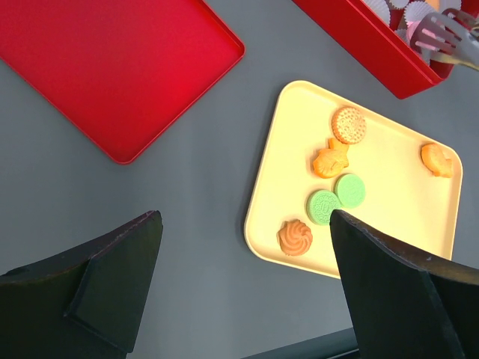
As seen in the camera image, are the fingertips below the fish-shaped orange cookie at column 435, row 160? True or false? True.
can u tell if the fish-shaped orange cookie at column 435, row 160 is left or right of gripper Right.
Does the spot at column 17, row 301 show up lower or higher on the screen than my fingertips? Lower.
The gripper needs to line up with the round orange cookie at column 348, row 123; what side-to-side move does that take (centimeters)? Right: 13.2 centimeters.
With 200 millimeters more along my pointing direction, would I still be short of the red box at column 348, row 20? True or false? True.
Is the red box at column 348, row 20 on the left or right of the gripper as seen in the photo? Right.
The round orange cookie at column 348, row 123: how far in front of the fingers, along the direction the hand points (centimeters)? 21.6 centimeters.
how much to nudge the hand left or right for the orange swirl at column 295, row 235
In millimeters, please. Right: 58 millimeters.
